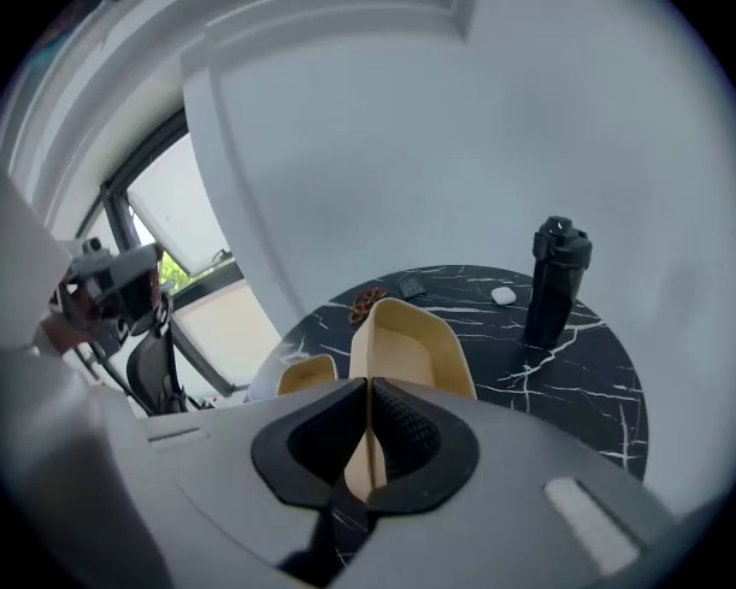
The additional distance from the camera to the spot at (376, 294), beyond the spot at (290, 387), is 0.226m.
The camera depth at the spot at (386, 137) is 0.462m.
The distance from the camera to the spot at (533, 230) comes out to 0.530m.
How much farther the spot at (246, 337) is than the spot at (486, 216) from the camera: 0.451m.
